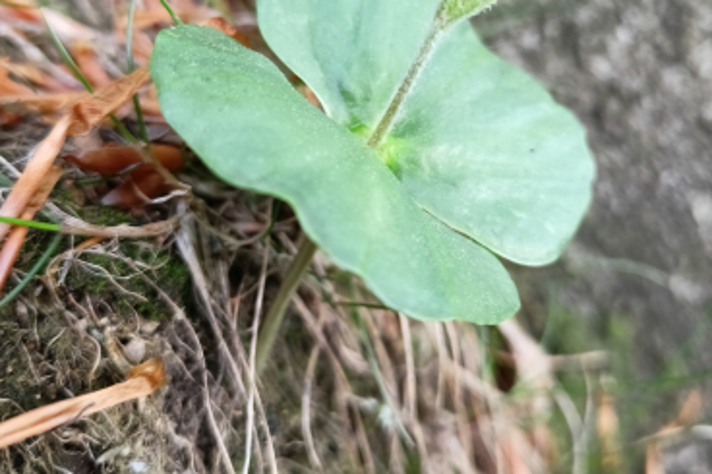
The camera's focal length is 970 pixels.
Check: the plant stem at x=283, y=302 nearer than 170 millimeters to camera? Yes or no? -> Yes
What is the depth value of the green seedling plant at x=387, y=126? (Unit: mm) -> 84
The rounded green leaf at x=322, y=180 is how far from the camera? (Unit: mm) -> 71
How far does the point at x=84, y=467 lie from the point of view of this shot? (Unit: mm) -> 75
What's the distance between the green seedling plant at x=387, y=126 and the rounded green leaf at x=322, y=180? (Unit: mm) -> 14
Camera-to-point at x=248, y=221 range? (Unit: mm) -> 93
